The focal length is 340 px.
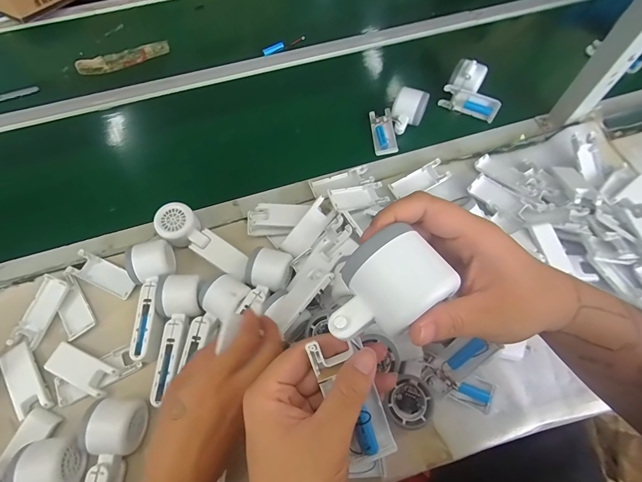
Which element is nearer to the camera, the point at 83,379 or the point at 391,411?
the point at 391,411

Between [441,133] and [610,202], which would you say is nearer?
[610,202]

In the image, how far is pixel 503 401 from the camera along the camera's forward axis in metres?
0.428

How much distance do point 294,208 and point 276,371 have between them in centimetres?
32.0

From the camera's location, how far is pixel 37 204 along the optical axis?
0.594m

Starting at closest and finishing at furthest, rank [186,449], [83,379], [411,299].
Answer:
[411,299], [186,449], [83,379]

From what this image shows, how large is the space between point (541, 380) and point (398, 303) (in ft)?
1.181

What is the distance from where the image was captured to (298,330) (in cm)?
42.1

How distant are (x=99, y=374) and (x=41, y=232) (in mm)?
331

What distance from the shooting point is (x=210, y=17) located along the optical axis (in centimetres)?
90.1

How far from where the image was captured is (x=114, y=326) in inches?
18.58

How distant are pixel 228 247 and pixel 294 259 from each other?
0.102 m

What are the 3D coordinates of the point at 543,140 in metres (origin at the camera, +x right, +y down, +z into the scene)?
(0.401, -0.181, 0.621)

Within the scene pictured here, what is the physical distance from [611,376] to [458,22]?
2.799 ft

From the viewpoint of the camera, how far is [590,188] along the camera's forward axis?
1.680ft

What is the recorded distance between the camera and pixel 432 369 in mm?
412

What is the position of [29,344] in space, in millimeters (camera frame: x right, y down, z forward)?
(-403, 144, 450)

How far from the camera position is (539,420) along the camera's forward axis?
42.1 cm

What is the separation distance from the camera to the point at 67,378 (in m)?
0.426

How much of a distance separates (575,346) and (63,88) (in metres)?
0.964

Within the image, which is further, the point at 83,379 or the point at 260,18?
the point at 260,18

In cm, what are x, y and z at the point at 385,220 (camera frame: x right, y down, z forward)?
(4.1, -1.3, 21.5)

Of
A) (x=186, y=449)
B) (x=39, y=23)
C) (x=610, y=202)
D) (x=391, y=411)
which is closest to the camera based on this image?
(x=186, y=449)
